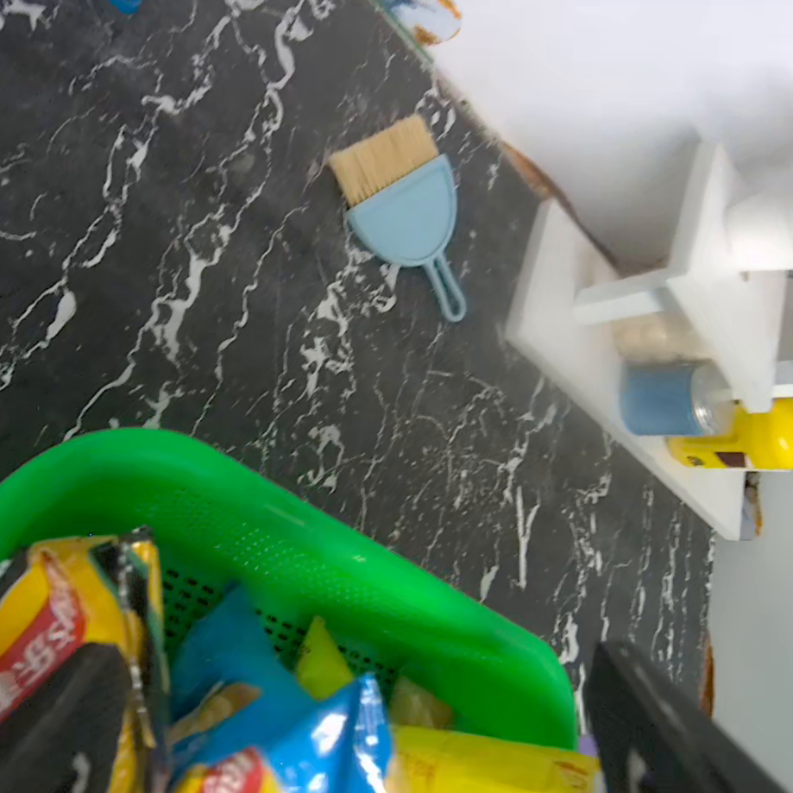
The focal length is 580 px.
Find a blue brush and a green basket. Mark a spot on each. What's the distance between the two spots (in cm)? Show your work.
Blue brush: at (393, 173), depth ≈ 45.7 cm
Green basket: at (112, 481), depth ≈ 23.6 cm
Offset across the image ≈ 22.0 cm
Depth offset = 45.7 - 23.6 = 22.1 cm
Total distance = √(offset across the image² + depth offset²) = √(22.0² + 22.1²) = 31.2 cm
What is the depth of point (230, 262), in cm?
37.1
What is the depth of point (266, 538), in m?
0.28
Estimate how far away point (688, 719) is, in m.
0.07
